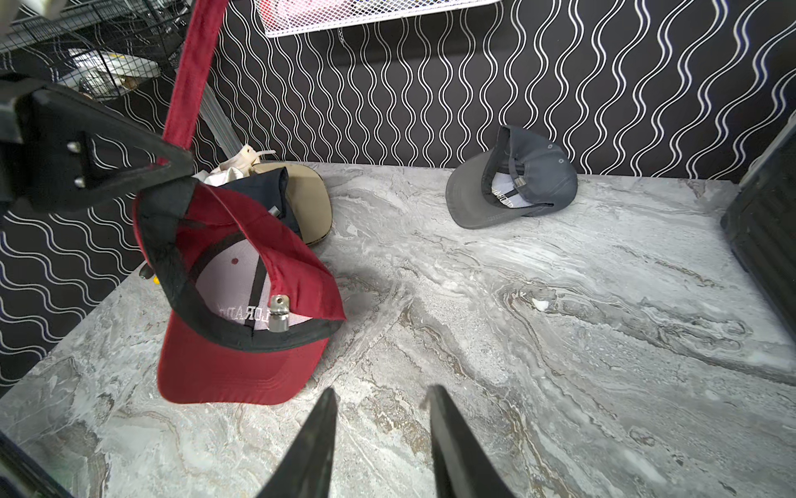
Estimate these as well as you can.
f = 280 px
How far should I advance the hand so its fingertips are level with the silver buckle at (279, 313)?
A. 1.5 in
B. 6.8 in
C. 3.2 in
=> B.
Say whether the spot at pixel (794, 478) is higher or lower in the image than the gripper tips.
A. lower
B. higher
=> A.
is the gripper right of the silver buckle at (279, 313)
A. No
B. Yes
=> B.
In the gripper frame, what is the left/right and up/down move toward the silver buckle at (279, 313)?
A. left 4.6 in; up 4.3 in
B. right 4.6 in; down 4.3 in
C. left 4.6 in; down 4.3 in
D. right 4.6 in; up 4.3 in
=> C.
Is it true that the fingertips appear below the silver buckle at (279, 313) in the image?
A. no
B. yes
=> B.
